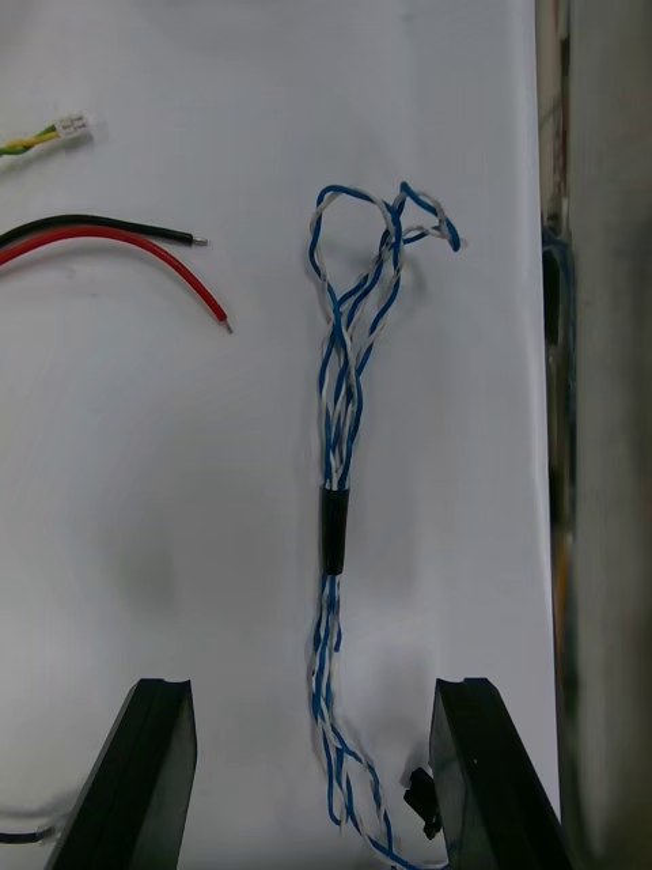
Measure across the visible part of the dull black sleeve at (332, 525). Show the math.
Physical size ≈ 2.0 cm
Edge pixels: (331, 576), (334, 491)
Apparent size = √((334 − 331)² + (576 − 491)²) = 85 px
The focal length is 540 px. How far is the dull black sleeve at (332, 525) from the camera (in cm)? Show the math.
Distance = focal length × physical size / apparent size = 540 × 2.0 / 85 = 12.7 cm
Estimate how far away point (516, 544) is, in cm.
12.3
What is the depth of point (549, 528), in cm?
12.2
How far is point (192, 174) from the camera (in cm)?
10.6
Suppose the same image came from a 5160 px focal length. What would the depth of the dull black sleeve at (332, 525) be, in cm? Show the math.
Distance = focal length × physical size / apparent size = 5160 × 2.0 / 85 = 121.4 cm
